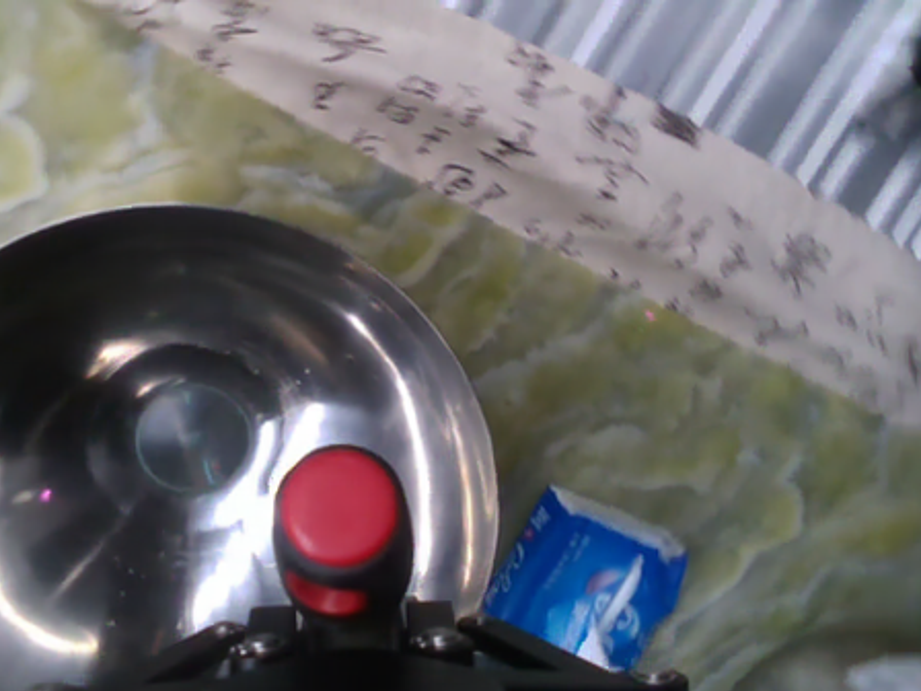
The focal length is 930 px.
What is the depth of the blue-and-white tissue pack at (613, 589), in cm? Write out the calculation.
True span ≈ 10.1 cm
Edges: (516, 544), (667, 615)
Span in pixels = √((667 - 516)² + (615 - 544)²) = 167 px
Distance from the camera = focal length · true span / span in pixels = 930 · 10.1 / 167 = 56.2 cm
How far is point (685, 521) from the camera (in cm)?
59.6
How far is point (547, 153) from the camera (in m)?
0.492
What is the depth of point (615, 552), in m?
0.544
